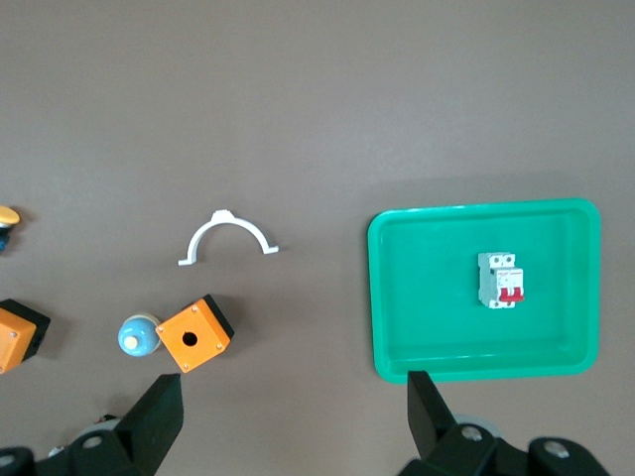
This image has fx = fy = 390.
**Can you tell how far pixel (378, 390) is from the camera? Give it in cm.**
Approximately 61.2cm

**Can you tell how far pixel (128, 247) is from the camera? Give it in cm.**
Approximately 59.2cm

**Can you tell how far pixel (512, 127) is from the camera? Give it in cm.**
Approximately 55.8cm

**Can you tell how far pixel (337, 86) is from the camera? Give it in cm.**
Approximately 55.7cm

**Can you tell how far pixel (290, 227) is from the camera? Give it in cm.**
Approximately 58.4cm

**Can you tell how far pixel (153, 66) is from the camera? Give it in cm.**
Approximately 56.0cm

